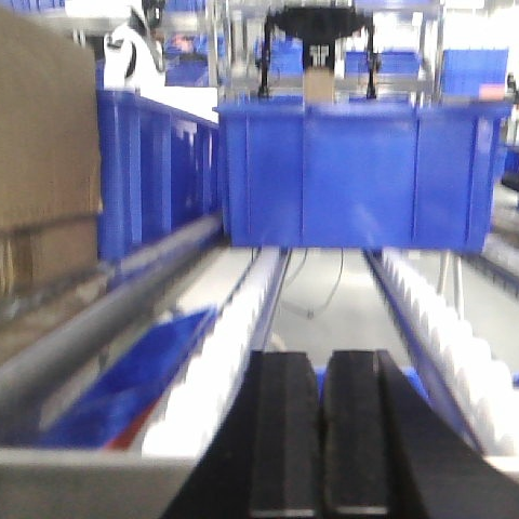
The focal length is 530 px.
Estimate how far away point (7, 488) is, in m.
0.16
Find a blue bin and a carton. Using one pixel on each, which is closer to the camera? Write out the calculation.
Blue bin: pixel (359, 173), depth ~ 63.4 cm
Carton: pixel (23, 162), depth ~ 32.6 cm
Compare the depths: 32.6 < 63.4
Closer to the camera: carton
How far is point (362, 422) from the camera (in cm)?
8.8
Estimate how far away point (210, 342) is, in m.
0.33
